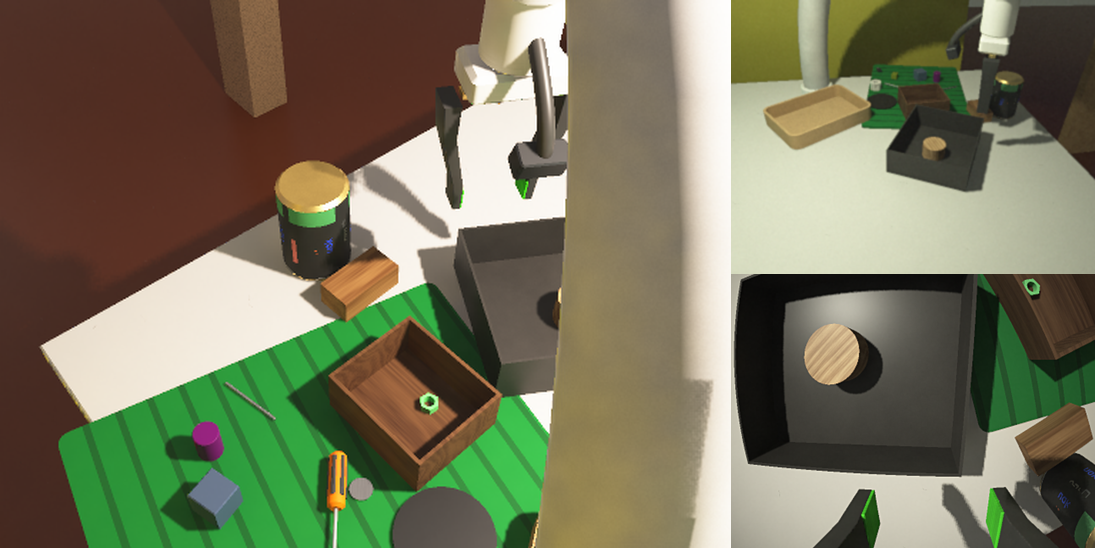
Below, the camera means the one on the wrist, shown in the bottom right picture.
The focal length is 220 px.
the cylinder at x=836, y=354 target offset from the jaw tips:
Left: 3.0 inches, up: 3.5 inches, forward: 2.8 inches.
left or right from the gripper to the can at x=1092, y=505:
Right.
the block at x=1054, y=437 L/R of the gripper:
Right.
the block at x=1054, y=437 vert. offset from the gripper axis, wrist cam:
Up: 0.5 inches.
